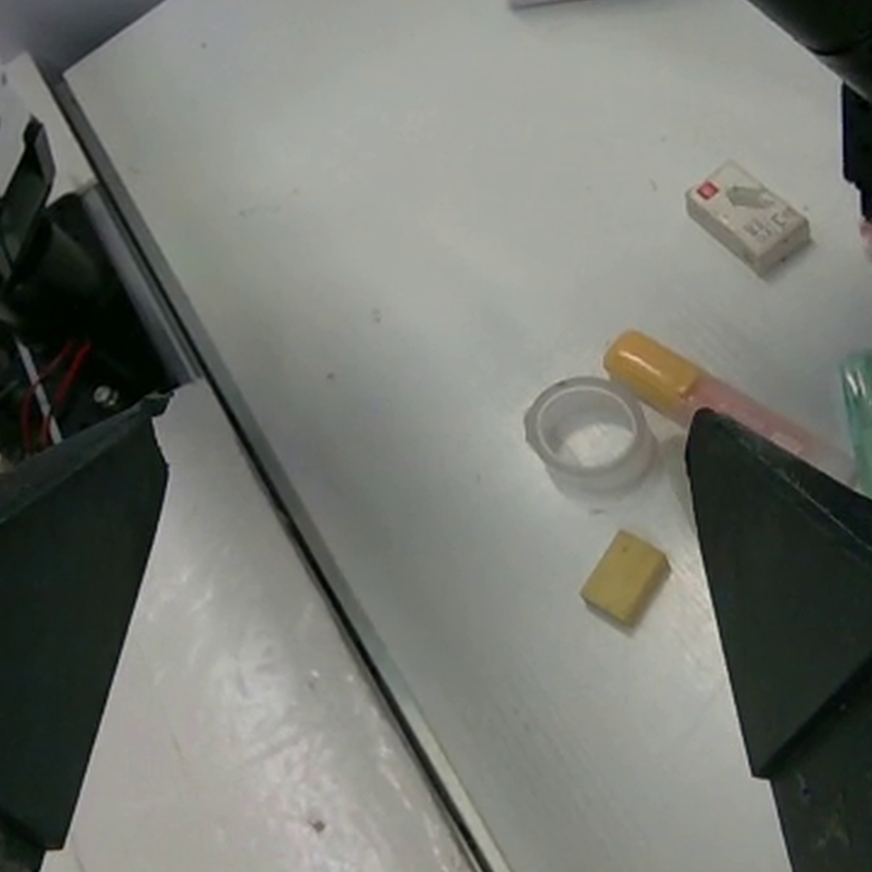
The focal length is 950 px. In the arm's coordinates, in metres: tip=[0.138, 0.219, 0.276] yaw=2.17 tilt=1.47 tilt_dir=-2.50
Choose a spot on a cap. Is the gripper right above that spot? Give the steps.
Cap: pixel (640, 364)
Spot straight below the gripper: (682, 735)
Offset right in the image ≈ 0.002 m
Offset up in the image ≈ 0.151 m
Image right, in the arm's axes = (cos(yaw), sin(yaw)) = (cos(2.17), sin(2.17)) = (-0.564, 0.826)
Image up, in the arm's axes = (-sin(yaw), cos(yaw)) = (-0.826, -0.564)
Move = offset right × image right + offset up × image up = 0.002 × (-0.564, 0.826) + 0.151 × (-0.826, -0.564) = (-0.126, -0.084) m
Target = tip + move = (0.138, 0.219) + (-0.126, -0.084) = (0.012, 0.135) m
Length of the move = √((-0.126)² + (-0.084)²) = 0.151 m
Lined up (within 0.02 m)? 0.151 ≥ 0.02, so no
